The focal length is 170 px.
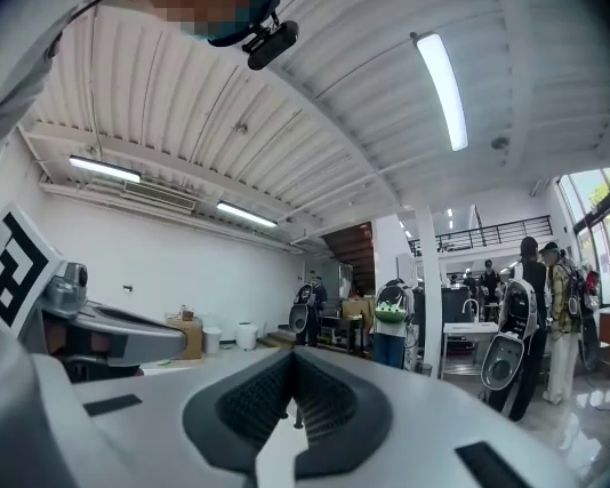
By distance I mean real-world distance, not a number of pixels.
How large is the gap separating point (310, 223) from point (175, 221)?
110.96 inches

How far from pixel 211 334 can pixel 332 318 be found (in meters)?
2.182

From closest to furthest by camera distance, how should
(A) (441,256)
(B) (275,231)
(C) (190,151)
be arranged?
(C) (190,151) → (B) (275,231) → (A) (441,256)

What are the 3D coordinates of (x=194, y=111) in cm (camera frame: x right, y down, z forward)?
(-111.2, -141.3, 137.6)

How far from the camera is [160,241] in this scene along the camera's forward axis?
2.805 m

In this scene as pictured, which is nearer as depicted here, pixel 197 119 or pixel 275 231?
pixel 197 119

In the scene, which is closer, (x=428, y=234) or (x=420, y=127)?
(x=420, y=127)

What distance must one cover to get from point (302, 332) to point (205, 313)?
2218 millimetres

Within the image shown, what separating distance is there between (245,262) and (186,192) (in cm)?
209.1

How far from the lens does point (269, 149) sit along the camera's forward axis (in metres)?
2.017

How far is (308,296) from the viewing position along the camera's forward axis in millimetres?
2670

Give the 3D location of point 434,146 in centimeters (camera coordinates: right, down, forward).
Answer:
(159.8, -121.7, 173.9)

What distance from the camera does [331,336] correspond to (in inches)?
113.31

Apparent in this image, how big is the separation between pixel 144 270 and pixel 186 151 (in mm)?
2330

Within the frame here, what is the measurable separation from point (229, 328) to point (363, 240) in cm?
367.9

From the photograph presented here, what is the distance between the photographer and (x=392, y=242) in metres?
3.715

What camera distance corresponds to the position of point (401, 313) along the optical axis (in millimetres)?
1564

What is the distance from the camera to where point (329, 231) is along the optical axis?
3.788 meters

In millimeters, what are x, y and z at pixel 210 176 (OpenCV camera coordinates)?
(-1352, -1005, 2245)

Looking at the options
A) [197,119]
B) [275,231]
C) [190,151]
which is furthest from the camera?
[275,231]

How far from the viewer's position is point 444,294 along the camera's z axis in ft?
7.152

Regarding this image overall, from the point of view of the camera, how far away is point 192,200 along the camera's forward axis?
2706mm
